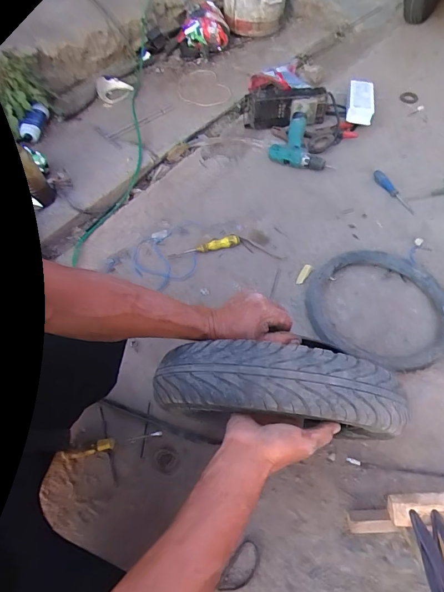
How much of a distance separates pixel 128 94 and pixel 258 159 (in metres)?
0.71

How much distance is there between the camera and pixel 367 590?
0.63 m

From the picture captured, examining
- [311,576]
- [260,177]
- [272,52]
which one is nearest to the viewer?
[311,576]

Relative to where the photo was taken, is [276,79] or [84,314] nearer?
[84,314]

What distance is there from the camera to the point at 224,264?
1025 mm

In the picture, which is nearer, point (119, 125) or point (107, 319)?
point (107, 319)

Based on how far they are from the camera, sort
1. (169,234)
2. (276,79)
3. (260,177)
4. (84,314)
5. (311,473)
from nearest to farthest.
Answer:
1. (84,314)
2. (311,473)
3. (169,234)
4. (260,177)
5. (276,79)

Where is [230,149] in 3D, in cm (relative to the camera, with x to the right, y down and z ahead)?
(2.8, -50.1, 128.3)

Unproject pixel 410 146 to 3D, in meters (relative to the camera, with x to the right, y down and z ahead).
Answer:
(0.600, -0.475, 1.189)

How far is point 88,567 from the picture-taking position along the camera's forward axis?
46.8 cm

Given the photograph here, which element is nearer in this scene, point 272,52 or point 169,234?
point 169,234

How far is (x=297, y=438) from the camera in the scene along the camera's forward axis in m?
0.42

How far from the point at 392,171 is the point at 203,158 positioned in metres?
0.61

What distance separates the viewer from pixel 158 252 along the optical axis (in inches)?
41.72

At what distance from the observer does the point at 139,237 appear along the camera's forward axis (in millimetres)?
1100

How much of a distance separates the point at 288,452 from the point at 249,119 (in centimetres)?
124.0

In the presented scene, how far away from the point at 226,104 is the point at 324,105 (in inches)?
14.85

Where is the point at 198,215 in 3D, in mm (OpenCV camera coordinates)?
(-69, -242, 1124)

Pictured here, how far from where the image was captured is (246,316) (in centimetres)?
51.6

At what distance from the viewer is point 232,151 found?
4.203 ft

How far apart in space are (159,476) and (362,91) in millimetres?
1406

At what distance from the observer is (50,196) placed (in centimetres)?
119.9

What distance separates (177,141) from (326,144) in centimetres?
52.6
